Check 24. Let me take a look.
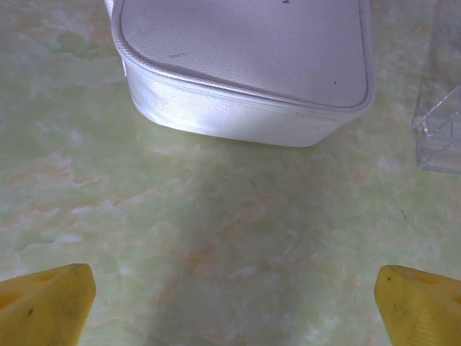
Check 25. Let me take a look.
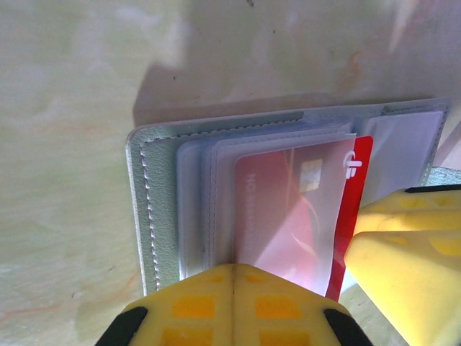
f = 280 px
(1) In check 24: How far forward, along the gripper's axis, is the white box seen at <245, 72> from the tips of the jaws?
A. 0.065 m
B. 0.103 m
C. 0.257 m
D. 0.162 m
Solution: D
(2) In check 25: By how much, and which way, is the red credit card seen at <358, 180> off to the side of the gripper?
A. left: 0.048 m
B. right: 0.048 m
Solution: B
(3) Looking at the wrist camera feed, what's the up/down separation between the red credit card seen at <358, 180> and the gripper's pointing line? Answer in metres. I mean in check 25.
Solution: up: 0.016 m
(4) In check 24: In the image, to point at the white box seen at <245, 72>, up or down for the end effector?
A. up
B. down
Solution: A
